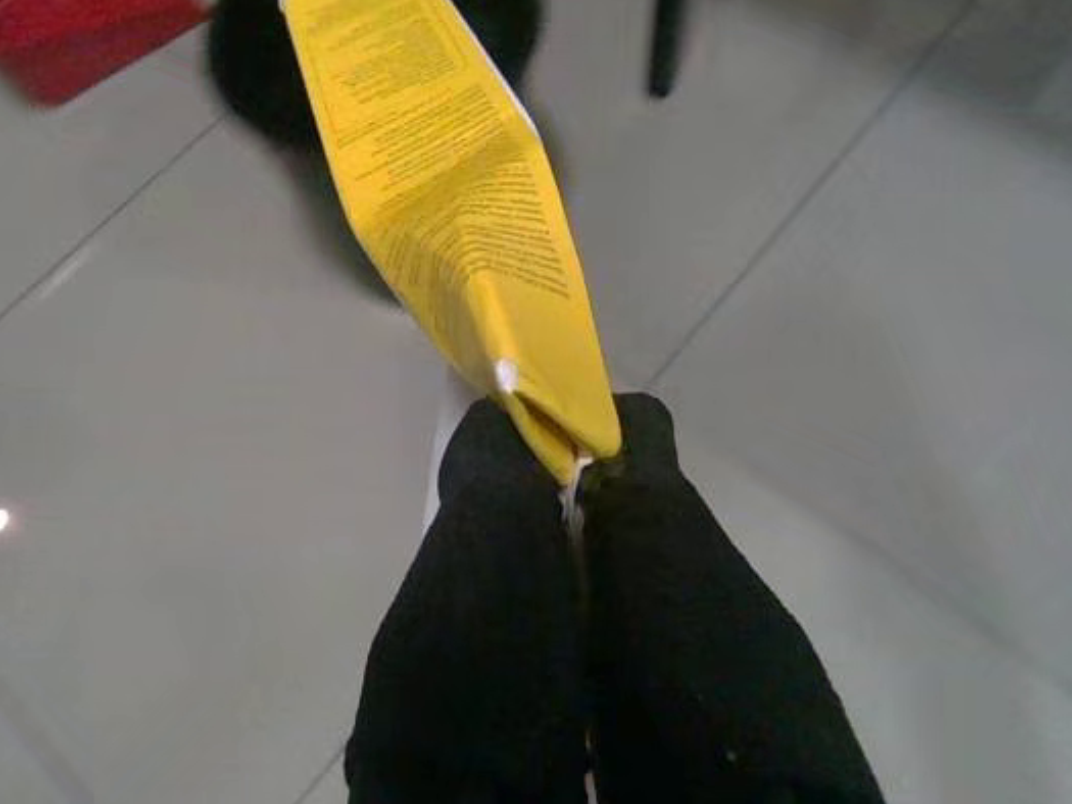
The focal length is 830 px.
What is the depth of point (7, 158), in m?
0.872
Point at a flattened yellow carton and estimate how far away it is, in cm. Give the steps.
Position in the image: (437, 178)
Edge pixels: (359, 242), (550, 165)
Size in pixels = √((550 - 359)² + (242 - 165)²) = 206 px
Physical size ≈ 3.2 cm
Distance = focal length · physical size / size in pixels = 830 · 3.2 / 206 = 12.9 cm
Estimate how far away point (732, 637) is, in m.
0.062
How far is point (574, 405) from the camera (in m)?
0.084
